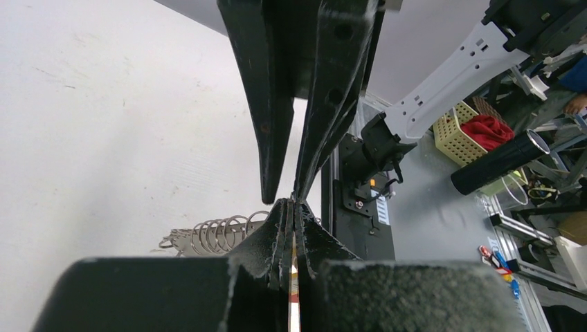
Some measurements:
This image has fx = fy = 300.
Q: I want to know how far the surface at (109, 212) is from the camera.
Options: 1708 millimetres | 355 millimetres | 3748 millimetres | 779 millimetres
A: 355 millimetres
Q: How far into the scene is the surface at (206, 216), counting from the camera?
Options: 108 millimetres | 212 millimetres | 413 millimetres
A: 413 millimetres
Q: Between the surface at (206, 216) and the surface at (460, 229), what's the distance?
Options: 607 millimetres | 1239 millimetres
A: 607 millimetres
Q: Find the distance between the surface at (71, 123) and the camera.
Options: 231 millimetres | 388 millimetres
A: 388 millimetres
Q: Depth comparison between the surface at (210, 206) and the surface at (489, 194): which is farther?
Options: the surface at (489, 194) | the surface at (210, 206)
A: the surface at (489, 194)
